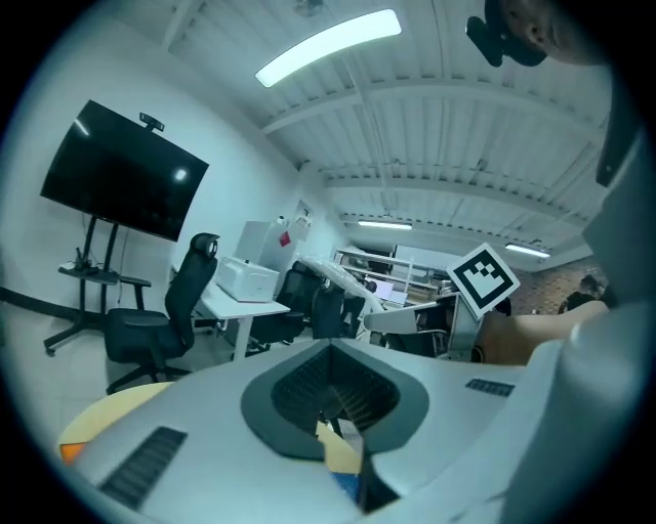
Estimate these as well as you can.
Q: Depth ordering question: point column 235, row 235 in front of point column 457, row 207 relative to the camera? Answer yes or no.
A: Yes
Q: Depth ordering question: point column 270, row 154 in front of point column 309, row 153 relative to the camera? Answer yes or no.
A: Yes
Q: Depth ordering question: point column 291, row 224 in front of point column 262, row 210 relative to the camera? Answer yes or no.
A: No
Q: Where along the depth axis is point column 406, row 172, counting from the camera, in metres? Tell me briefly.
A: Roughly 2.83 m.
